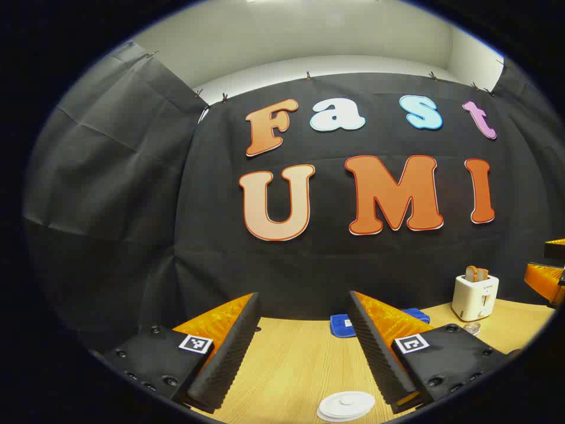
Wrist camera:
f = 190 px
What distance is point <406, 193> from the camera at? Roughly is fine. Don't use digits.
Answer:
five hundred fifty-three millimetres
Check: point <452, 201> nearer than 270 millimetres to camera? Return a boolean.
Answer:
false
Which is the more faraway one, point <281, 184> or point <378, 204>?
Answer:
point <281, 184>
Point <415, 201> or point <359, 119>, farther from camera?
Answer:
point <359, 119>
How much distance separates the camera from point <233, 256>? Roughly is fine. Don't use digits.
Answer:
seven hundred fifty-seven millimetres
How far are point <281, 184> and point <378, 204> from each other? Roughly is fine. Don't use digits.
Answer:
three hundred seventy-nine millimetres
